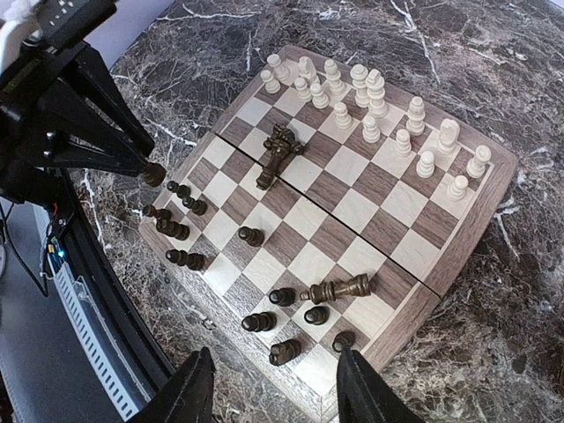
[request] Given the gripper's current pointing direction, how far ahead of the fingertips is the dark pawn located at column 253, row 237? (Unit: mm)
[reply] 162 mm
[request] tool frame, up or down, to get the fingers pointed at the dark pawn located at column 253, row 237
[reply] Down
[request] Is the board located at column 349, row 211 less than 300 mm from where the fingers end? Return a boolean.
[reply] True
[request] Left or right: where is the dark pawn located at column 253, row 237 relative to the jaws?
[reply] Left
